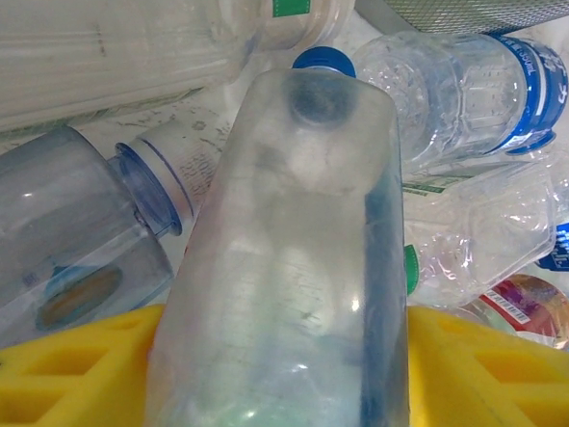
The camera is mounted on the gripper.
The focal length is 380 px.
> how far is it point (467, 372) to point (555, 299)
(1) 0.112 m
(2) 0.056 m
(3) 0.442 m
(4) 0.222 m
(4) 0.222 m
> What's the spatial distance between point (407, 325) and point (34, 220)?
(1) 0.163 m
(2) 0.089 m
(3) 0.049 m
(2) 0.089 m
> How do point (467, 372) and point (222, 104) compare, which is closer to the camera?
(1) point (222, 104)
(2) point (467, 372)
(2) point (467, 372)
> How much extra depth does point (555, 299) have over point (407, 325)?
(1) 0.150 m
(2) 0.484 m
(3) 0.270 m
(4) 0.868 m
(1) 0.150 m
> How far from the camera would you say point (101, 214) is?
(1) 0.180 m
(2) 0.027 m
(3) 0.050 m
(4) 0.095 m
(4) 0.095 m
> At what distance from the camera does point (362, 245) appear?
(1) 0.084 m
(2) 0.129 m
(1) 0.084 m
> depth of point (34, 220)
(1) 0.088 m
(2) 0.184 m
(1) 0.088 m
